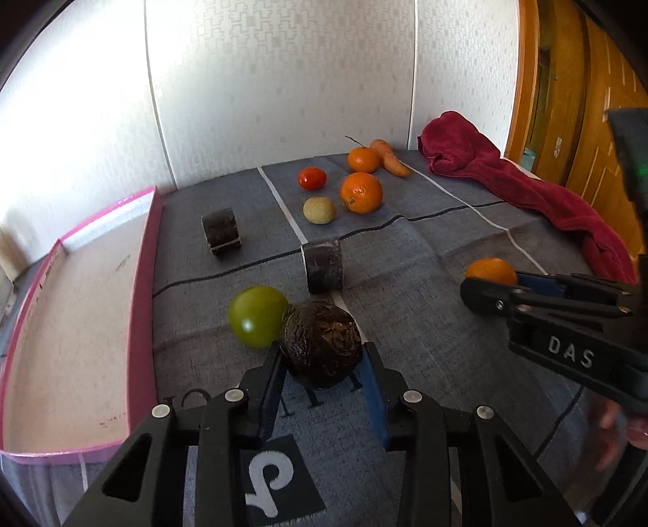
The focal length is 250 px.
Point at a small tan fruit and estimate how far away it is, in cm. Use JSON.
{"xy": [319, 209], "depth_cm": 20.3}
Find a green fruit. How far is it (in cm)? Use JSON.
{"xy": [257, 316], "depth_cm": 11.6}
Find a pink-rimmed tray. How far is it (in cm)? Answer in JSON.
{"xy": [142, 284], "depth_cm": 13.9}
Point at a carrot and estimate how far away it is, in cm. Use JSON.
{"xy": [391, 158], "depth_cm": 29.4}
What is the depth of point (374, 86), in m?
0.29
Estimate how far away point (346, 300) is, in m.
0.16
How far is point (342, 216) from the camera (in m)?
0.22
